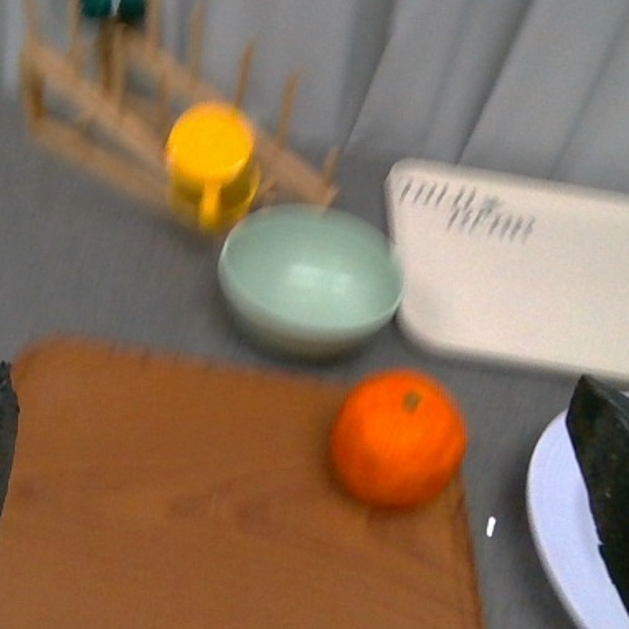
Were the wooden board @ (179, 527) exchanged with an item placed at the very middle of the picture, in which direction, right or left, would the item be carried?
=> left
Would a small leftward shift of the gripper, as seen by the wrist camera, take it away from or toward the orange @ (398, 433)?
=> away from
